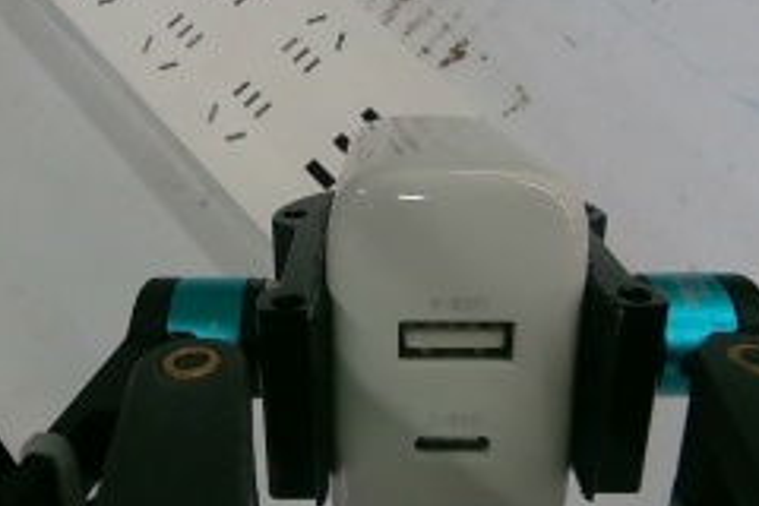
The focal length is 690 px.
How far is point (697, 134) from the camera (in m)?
0.27
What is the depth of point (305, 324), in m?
0.08
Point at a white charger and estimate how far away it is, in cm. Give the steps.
Location: (460, 222)
Edge pixels: (336, 338), (573, 338)
Size in the image = 573 - 336 = 237 px
Real size ~ 2.8 cm
Distance = focal length * real size / size in the image = 690 * 2.8 / 237 = 8.2 cm
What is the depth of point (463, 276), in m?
0.08
